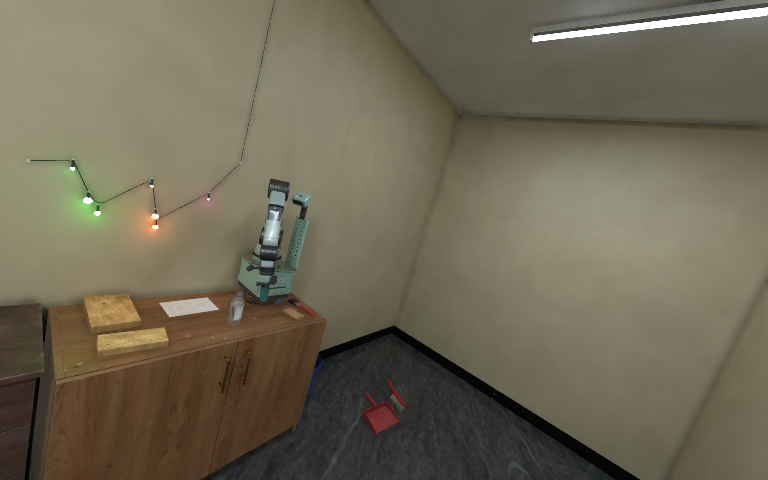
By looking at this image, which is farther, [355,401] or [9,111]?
[355,401]

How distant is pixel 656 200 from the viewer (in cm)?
207.4

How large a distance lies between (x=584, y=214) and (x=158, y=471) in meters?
3.152

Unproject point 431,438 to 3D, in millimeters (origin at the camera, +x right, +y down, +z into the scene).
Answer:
(351, 1468, 1993)

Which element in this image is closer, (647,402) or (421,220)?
(647,402)

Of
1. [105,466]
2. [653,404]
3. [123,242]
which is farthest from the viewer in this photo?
[653,404]

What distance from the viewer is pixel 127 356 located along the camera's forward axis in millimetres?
946

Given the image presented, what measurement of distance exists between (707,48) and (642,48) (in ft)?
0.847

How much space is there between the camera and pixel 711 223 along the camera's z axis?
6.243 feet

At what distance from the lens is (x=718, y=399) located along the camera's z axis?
68.98 inches

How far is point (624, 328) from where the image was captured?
7.019ft

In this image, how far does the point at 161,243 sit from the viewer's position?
1.295 metres

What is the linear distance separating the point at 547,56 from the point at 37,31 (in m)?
2.393

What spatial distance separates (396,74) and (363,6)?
500mm

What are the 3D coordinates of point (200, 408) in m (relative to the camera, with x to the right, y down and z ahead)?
(-0.788, 0.723, 1.157)

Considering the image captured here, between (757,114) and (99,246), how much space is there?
369.8 centimetres

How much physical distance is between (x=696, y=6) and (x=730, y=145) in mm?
1329

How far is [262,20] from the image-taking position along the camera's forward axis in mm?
1331

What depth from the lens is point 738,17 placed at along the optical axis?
3.611 feet

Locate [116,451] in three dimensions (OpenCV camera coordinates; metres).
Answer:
(-0.951, 0.752, 0.958)

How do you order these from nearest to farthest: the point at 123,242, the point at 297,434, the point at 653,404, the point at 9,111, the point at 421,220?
the point at 9,111 < the point at 123,242 < the point at 297,434 < the point at 653,404 < the point at 421,220

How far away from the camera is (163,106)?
3.780ft

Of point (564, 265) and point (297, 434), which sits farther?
point (564, 265)
